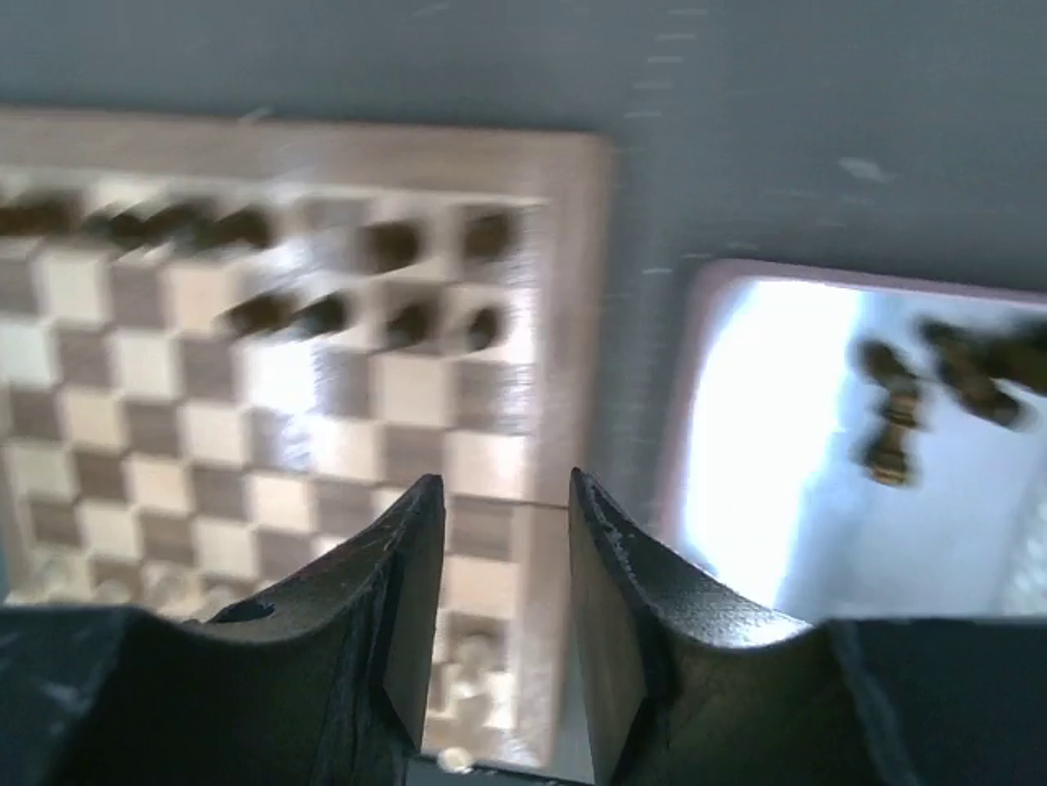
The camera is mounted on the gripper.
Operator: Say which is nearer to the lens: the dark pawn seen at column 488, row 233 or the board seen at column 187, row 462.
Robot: The dark pawn.
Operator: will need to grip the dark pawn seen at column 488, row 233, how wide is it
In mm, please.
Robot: About 18 millimetres.
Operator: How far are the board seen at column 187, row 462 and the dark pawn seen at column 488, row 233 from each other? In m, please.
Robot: About 0.173 metres.
